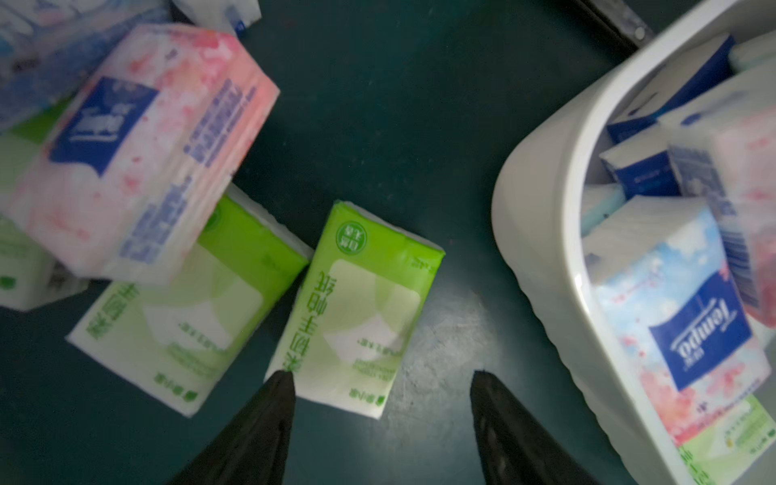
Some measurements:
Operator: Does the width of the light green pack exceed 2 centimeters? Write 1 for yes and 0 for no.
Robot: 1
Operator: Which is further off, the light green pack or the storage box?
Robot: The light green pack.
Operator: distance between the light green pack near (360, 310) and the tabletop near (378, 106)?
Robot: 8.8 centimeters.
Operator: Please tell me the depth of the tabletop as seen from the camera.
Robot: 12.9 centimeters.
